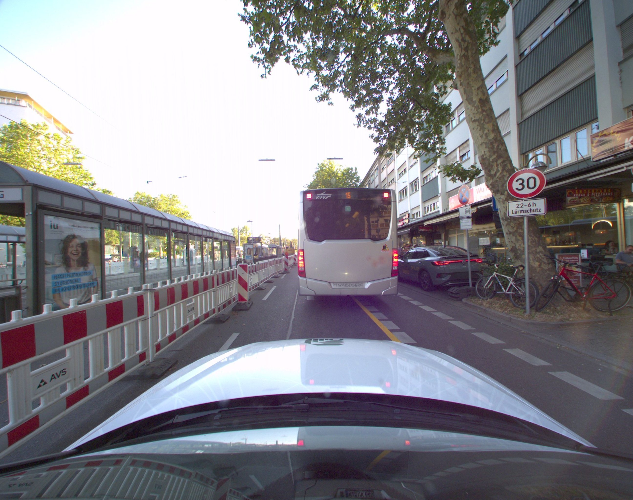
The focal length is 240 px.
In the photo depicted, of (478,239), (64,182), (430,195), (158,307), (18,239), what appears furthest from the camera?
(430,195)

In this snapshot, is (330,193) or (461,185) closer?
(330,193)

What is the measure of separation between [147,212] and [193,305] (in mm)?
4816

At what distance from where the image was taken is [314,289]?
19.1 ft

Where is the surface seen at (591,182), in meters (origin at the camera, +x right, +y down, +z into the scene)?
(9.33, -2.25, 8.17)

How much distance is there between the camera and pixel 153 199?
57010 millimetres

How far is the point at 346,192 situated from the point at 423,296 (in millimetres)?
4295

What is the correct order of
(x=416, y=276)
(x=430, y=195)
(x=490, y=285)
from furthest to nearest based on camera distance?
(x=430, y=195), (x=416, y=276), (x=490, y=285)

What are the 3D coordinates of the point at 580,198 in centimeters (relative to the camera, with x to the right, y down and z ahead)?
(862, -165, 787)

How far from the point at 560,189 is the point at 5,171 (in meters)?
15.3

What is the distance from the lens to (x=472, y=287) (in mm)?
6880

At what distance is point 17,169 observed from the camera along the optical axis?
13.6ft

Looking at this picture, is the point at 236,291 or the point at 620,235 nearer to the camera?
the point at 236,291

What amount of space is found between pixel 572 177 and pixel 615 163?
1.06 meters

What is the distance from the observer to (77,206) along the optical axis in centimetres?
480

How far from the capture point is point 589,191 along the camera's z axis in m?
7.87

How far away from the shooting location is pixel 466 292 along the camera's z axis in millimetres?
6873

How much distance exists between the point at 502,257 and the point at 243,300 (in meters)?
6.70

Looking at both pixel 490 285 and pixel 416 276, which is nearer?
pixel 490 285

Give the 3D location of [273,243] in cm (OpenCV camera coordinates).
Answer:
(-915, -90, 4590)

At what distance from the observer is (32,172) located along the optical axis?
176 inches

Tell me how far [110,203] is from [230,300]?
371 centimetres

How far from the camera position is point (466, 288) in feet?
22.6
